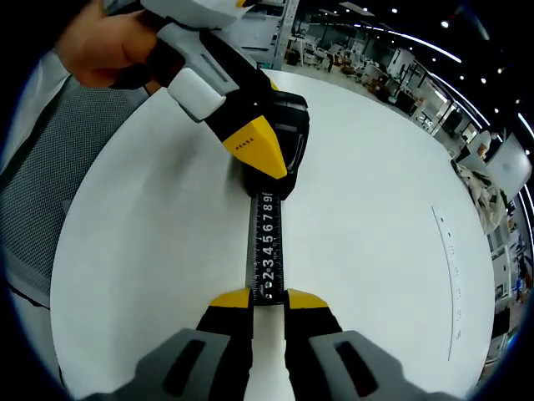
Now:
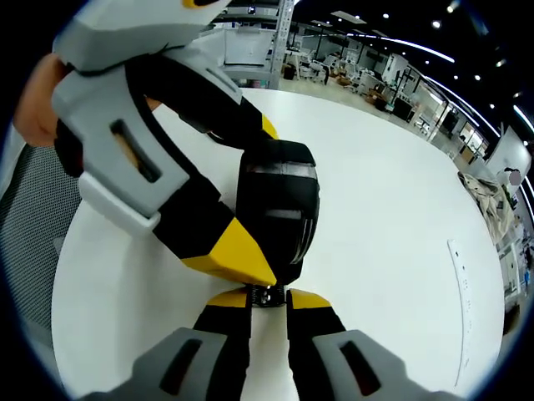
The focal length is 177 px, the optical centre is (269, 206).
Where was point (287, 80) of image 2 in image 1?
[290, 65]
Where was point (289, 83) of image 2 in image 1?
[292, 67]
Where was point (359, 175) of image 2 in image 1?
[348, 139]
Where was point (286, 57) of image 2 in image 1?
[291, 43]
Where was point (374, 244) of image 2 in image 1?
[359, 188]
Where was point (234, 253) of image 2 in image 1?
[256, 136]
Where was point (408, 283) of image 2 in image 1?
[392, 226]
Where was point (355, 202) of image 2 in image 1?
[343, 156]
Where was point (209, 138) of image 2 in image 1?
hidden
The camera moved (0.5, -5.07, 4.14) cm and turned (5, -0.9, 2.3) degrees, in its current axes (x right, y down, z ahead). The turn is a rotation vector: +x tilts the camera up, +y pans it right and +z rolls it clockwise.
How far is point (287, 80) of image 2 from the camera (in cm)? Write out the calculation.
Match in image 1: (290, 65)
Lens distortion: too large to triangulate
Depth by eye ~ 307.4 cm
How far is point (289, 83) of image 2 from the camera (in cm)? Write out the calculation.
Match in image 1: (292, 67)
Lens distortion: too large to triangulate
Depth by eye ~ 295.5 cm
